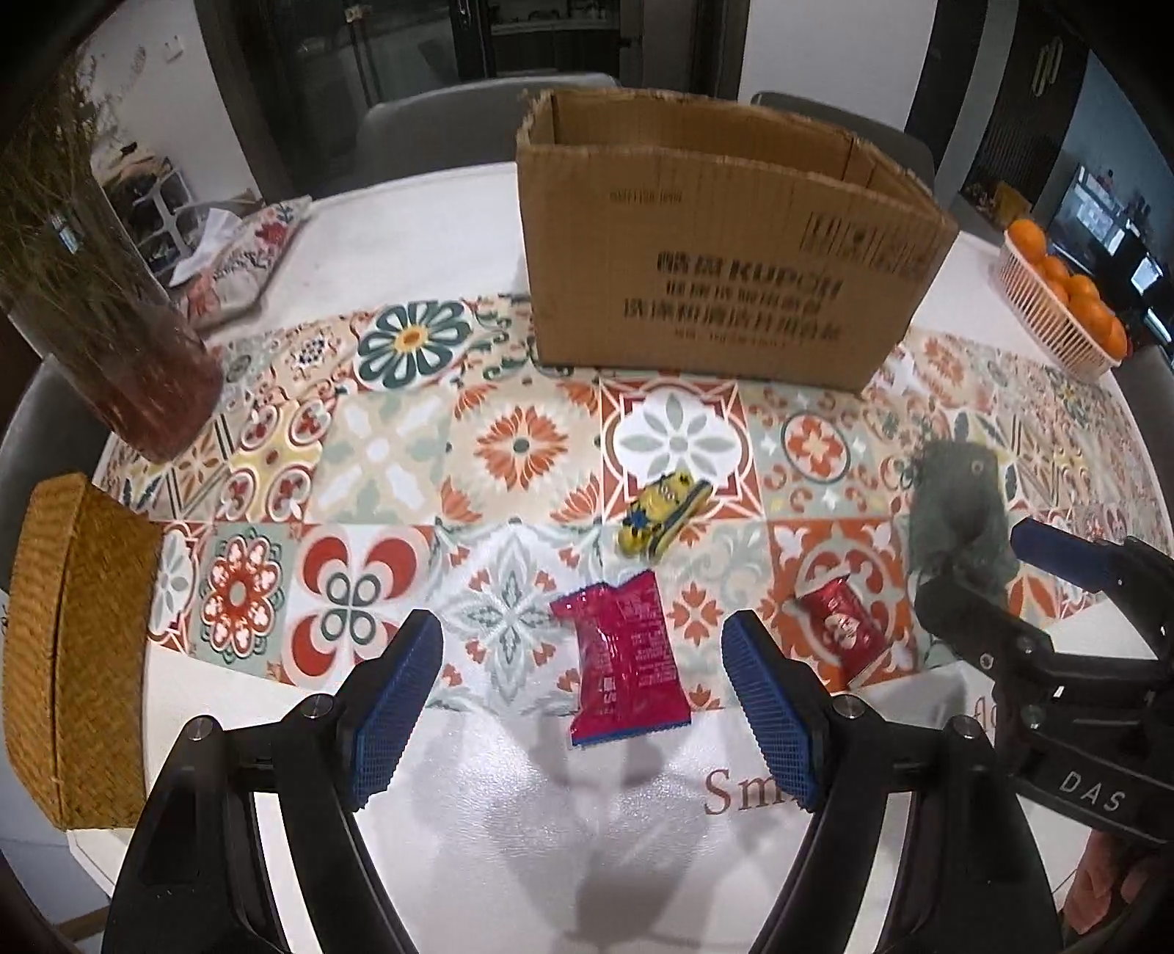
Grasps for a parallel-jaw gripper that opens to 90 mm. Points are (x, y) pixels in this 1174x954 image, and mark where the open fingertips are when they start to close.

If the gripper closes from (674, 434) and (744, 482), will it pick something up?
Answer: No

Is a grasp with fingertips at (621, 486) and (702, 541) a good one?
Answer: Yes

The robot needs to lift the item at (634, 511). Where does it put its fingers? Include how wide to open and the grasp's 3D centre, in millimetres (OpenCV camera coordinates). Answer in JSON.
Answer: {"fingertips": [[625, 487], [698, 542]], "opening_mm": 49, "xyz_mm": [42, 8, 235]}

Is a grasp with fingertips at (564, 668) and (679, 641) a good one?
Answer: Yes

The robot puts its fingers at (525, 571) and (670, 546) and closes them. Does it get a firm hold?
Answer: No

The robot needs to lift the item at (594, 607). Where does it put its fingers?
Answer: [[555, 671], [689, 639]]

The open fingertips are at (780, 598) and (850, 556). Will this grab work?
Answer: No

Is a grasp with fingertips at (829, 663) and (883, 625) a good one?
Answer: Yes

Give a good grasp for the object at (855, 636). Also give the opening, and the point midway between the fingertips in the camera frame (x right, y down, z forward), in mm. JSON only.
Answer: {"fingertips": [[809, 646], [870, 603]], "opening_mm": 48, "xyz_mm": [140, 67, 207]}

